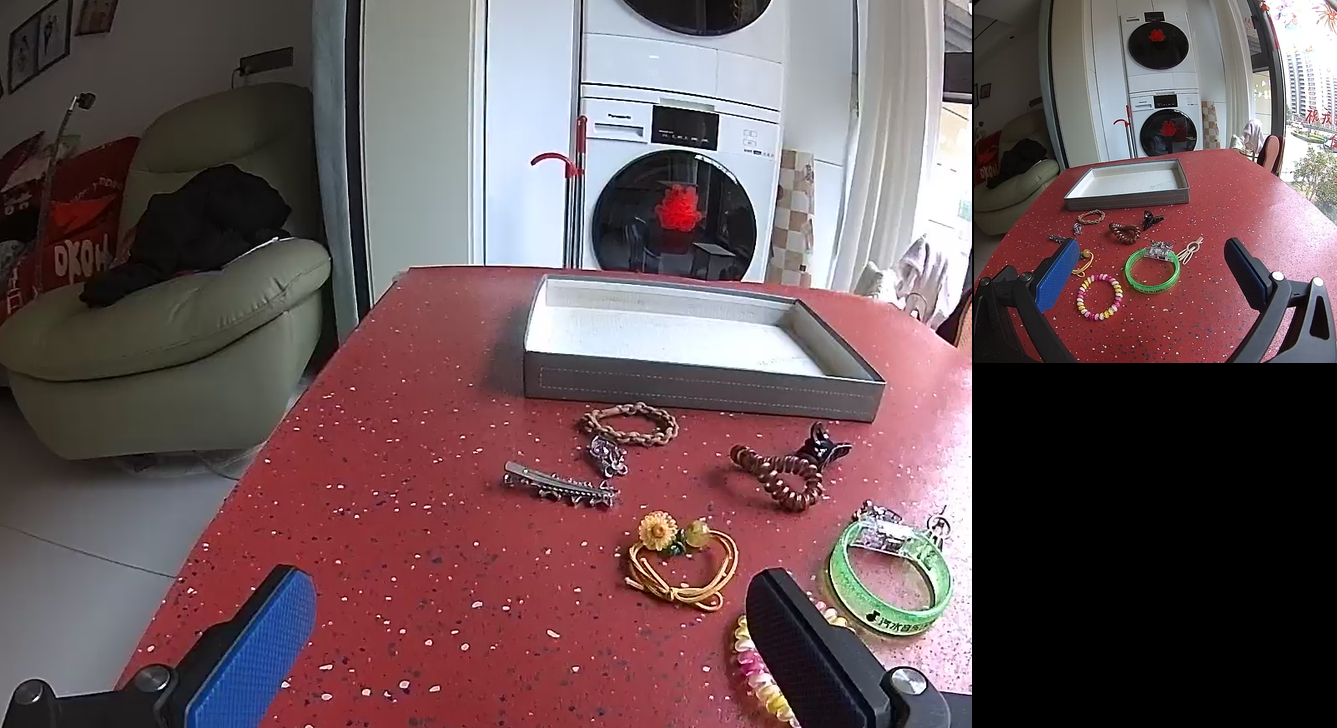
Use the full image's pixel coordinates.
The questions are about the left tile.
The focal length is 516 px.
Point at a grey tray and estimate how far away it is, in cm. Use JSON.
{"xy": [698, 392], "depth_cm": 35.6}
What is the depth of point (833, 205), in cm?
142.8
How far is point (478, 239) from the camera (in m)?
1.268
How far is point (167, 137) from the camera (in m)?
1.220
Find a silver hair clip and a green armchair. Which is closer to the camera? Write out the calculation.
Silver hair clip: at (560, 490), depth ≈ 27.8 cm
Green armchair: at (189, 318), depth ≈ 87.8 cm
Depths: 27.8 < 87.8
Closer to the camera: silver hair clip
